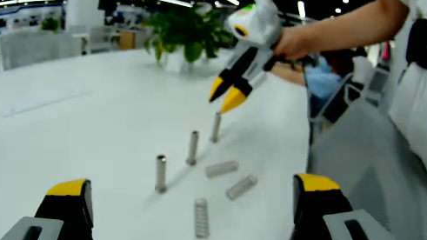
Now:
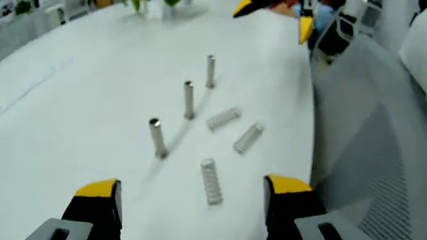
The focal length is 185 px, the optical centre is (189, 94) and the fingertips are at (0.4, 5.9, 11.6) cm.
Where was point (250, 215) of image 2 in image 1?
out of view
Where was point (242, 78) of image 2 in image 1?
[244, 137]
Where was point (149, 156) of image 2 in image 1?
[149, 187]
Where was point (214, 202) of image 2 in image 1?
[202, 236]
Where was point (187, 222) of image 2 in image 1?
out of view
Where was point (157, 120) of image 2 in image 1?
[164, 157]
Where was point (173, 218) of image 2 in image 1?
out of view
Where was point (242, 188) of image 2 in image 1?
[228, 228]
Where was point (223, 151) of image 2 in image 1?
[216, 195]
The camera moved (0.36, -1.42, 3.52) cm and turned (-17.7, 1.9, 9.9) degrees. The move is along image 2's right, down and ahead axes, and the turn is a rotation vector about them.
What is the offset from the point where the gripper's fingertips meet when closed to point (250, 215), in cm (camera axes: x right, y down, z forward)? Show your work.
Same point in image 1: out of view, so can't triangulate
Depth by eye: about 15.0 cm
Right of the camera: about 6.2 cm
Down from the camera: about 12.2 cm
From the fingertips = (right, down, depth) - fingertips = (6.2, 12.2, 15.0) - (0.4, 5.9, 11.6) = (5.8, 6.3, 3.4) cm
Between the fingers? no
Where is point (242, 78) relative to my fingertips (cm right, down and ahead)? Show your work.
Same point in image 1: (244, 137)
Lens distortion: small
With the camera's turn undone = (244, 137) rotated by (17.7, -1.9, -9.9) degrees = (238, 70)
Disparity in y = 70 - 78 = -8 px, too small to triangulate
Depth by eye: about 34.2 cm
Right of the camera: about 10.0 cm
Down from the camera: about -2.9 cm
From the fingertips = (right, down, depth) - fingertips = (10.0, -2.9, 34.2) - (0.4, 5.9, 11.6) = (9.6, -8.8, 22.6) cm
Between the fingers? no
